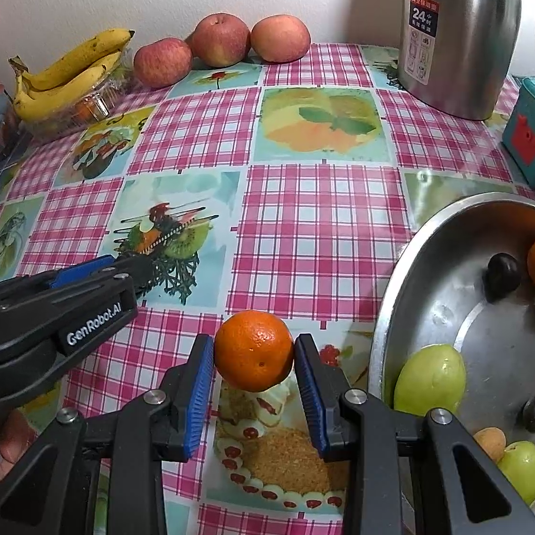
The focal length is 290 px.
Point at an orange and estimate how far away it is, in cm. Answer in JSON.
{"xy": [253, 343], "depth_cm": 11.3}
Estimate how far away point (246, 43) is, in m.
0.294
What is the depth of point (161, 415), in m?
0.070
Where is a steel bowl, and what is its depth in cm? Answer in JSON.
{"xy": [452, 291], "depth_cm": 15.8}
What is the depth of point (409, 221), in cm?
18.5
